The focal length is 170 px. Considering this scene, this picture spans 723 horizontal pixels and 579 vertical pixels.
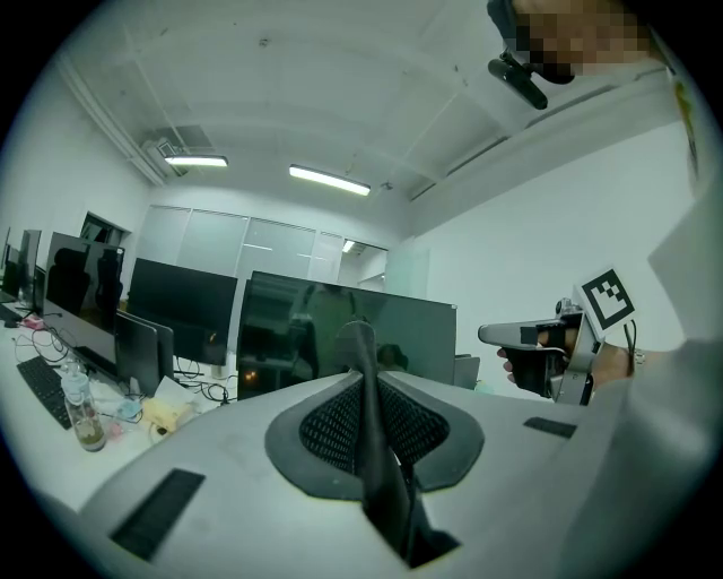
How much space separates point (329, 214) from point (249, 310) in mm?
3019

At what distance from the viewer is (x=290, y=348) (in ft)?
1.120

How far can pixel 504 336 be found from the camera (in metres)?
0.169

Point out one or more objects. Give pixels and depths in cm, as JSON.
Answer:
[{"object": "dark monitor", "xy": [281, 327], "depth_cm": 34.2}]

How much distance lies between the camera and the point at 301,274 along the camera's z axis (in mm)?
2731

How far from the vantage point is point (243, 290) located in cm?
237.1

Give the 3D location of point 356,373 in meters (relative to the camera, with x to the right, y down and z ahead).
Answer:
(-0.005, 0.054, 0.101)

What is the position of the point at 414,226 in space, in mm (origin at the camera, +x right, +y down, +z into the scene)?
(984, -1235, 3229)

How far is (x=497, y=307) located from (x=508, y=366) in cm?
163.0

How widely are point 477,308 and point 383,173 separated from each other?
110.67 inches

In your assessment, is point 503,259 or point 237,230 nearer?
point 503,259

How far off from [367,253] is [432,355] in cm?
317.7

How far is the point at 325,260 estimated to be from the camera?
2897mm

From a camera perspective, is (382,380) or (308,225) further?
(308,225)

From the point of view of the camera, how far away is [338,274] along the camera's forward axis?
2.960 meters

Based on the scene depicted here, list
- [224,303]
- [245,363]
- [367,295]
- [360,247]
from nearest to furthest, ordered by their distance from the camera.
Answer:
[245,363]
[367,295]
[224,303]
[360,247]

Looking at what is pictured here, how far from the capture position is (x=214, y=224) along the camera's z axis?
2.227 metres

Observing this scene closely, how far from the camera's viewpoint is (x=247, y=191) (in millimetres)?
2433
